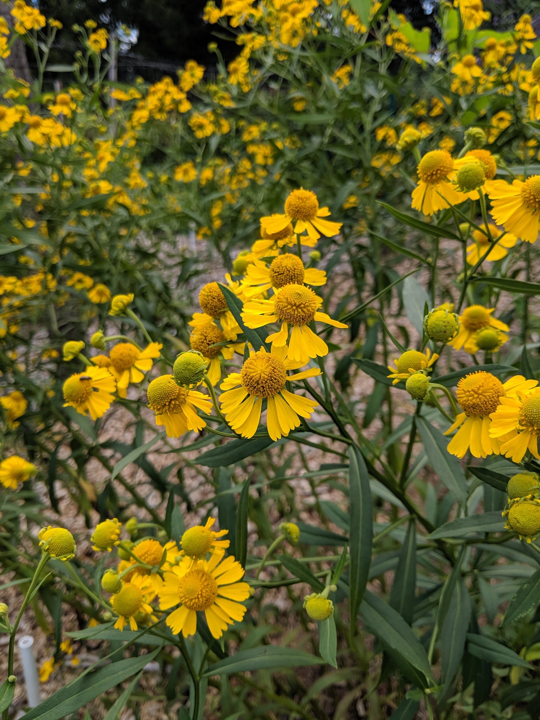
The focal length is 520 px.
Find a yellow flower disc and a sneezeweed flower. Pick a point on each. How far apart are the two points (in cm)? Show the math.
Yellow flower disc: pixel (480, 393), depth ≈ 17.1 cm
Sneezeweed flower: pixel (294, 315), depth ≈ 17.2 cm
Offset across the image ≈ 6.6 cm
Depth offset = 17.2 - 17.1 = 0.1 cm
Straight-line distance = sqrt(offset across the image^2 + depth offset^2) = sqrt(6.6^2 + 0.1^2) = 6.6 cm
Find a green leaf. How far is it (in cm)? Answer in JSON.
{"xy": [358, 531], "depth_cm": 19.3}
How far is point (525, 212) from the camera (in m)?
0.180
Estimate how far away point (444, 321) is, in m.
0.172
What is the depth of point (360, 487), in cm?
19.6
